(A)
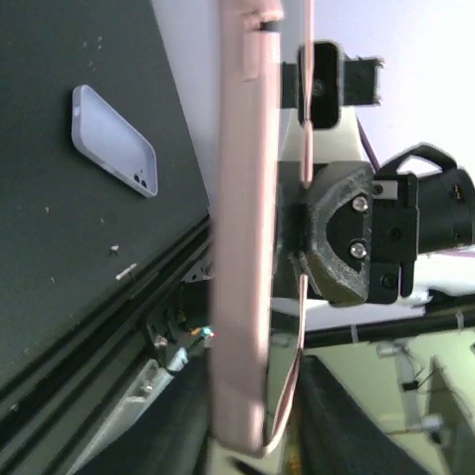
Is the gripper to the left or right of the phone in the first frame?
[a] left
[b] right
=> b
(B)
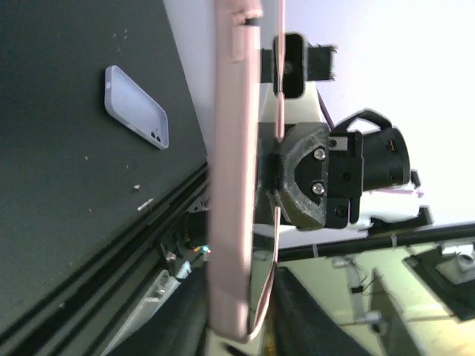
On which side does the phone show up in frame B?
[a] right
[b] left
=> b
